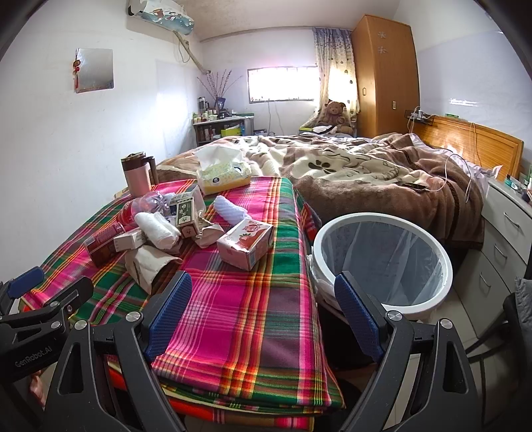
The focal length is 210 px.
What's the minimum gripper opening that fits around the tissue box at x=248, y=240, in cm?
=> Maybe 7.7 cm.
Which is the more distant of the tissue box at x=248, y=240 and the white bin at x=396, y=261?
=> It would be the white bin.
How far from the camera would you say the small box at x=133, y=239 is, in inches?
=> Approximately 9.7 in.
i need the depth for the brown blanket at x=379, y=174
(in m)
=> The camera is 0.782 m from the brown blanket at x=379, y=174.
